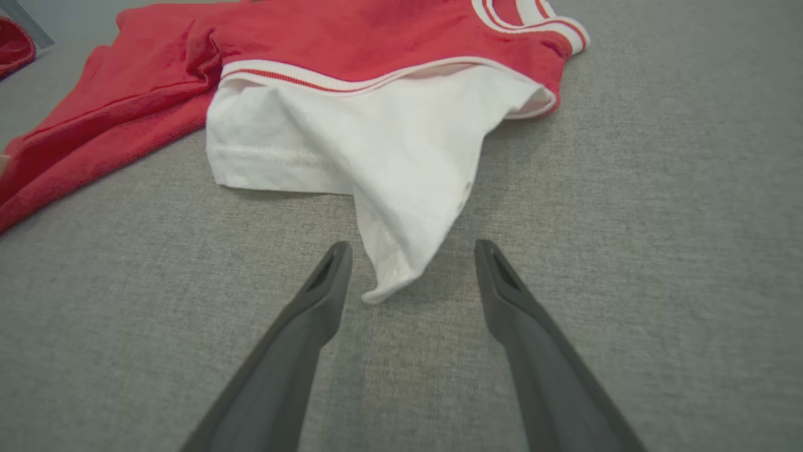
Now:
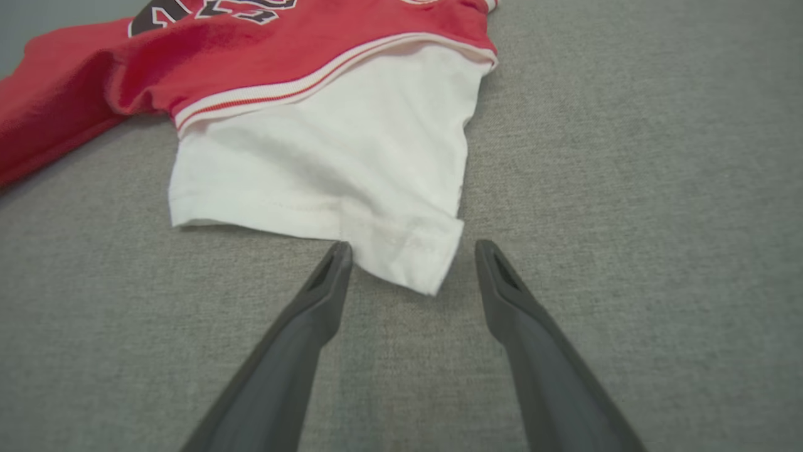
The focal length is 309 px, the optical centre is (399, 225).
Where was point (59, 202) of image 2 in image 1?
[133, 215]
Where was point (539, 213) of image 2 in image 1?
[721, 381]
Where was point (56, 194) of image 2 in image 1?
[132, 204]
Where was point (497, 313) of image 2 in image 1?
on the gripper
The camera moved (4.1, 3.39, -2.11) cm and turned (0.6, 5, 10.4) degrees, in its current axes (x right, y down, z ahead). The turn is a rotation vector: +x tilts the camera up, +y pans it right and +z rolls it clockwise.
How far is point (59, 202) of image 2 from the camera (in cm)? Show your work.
Same point in image 1: (133, 215)
Lens distortion: too large to triangulate
Depth ≈ 15.8 cm
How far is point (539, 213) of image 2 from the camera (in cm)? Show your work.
Same point in image 1: (721, 381)
Lens distortion: too large to triangulate
Depth ≈ 11.4 cm
